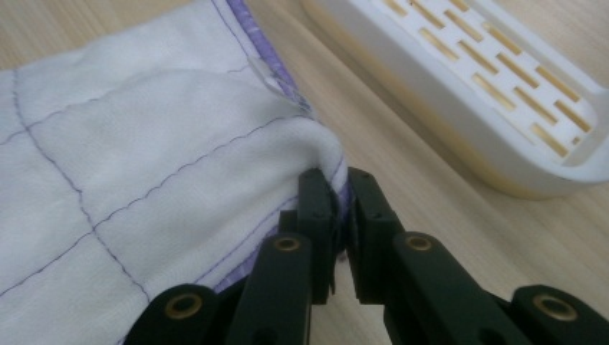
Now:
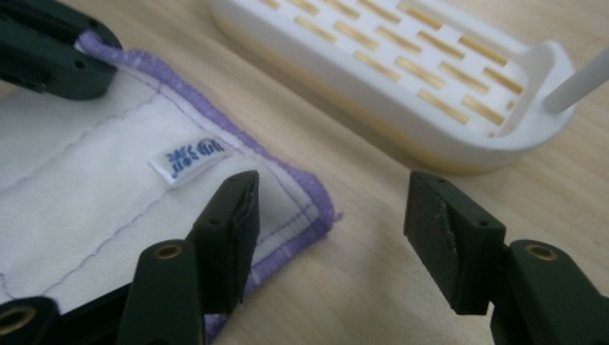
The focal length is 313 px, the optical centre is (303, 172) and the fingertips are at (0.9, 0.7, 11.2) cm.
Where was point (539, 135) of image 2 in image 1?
[604, 174]
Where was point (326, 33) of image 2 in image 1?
[411, 36]
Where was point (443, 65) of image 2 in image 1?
[516, 90]
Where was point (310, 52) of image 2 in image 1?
[398, 49]
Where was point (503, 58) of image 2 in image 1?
[576, 94]
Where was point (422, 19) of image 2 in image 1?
[504, 42]
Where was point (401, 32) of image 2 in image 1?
[481, 50]
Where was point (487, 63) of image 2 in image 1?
[560, 97]
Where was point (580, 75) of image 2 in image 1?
out of view
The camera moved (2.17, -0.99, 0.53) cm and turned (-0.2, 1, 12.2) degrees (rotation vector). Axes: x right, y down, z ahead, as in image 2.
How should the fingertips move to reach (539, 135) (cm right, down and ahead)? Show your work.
Match in image 1: (604, 174)
Lens distortion: small
With the camera's turn undone = (604, 174) rotated by (0.2, -1, -12.2) degrees = (587, 111)
Disparity in x = 587 - 539 = 48 px
Pixels from centre = 587 - 303 = 284 px
Depth = (focal length * move right - pixels from centre * move ahead) / disparity = (313 * 2.17 - 284 * 0.53) / 48 = (679.21 - 150.52) / 48 = 528.69 / 48 = 11.0 cm
Right of the camera = (x - centre x) * depth / focal length = (539 - 303) * 11.0 / 313 = 8.3 cm
Down from the camera = (y - centre y) * depth / focal length = (135 - 172) * 11.0 / 313 = -1.3 cm
Offset = (right, down, depth) - fingertips = (8.3, -1.3, 11.0) - (0.9, 0.7, 11.2) = (7.4, -2.0, -0.2) cm
Between the fingers? no
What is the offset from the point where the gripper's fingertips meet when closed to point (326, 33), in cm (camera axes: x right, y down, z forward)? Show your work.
Match in image 1: (411, 36)
Lens distortion: small
With the camera's turn undone = (411, 36) rotated by (0.2, -1, -12.2) degrees = (374, 16)
Disparity in x = 374 - 326 = 48 px
Pixels from centre = 374 - 303 = 71 px
Depth = (focal length * move right - pixels from centre * move ahead) / disparity = (313 * 2.17 - 71 * 0.53) / 48 = (679.21 - 37.63) / 48 = 641.58 / 48 = 13.4 cm
Right of the camera = (x - centre x) * depth / focal length = (326 - 303) * 13.4 / 313 = 1.0 cm
Down from the camera = (y - centre y) * depth / focal length = (33 - 172) * 13.4 / 313 = -6.0 cm
Offset = (right, down, depth) - fingertips = (1.0, -6.0, 13.4) - (0.9, 0.7, 11.2) = (0.1, -6.7, 2.2) cm
Between the fingers? no
